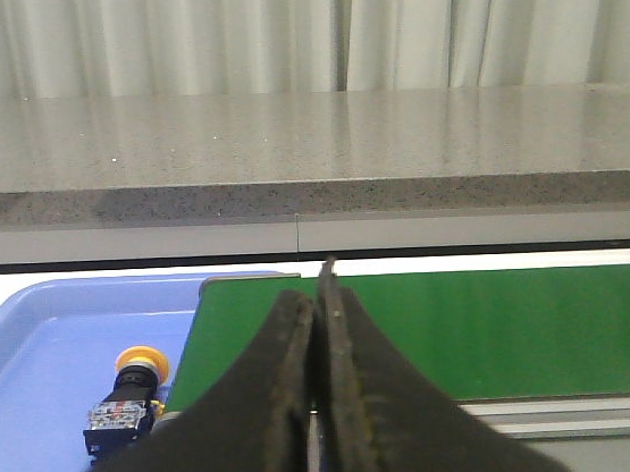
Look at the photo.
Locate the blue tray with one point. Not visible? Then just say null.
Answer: 18,405
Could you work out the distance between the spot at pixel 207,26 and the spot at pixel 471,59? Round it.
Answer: ~56 centimeters
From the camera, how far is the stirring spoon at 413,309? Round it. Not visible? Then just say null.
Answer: null
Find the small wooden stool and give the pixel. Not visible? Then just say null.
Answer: null
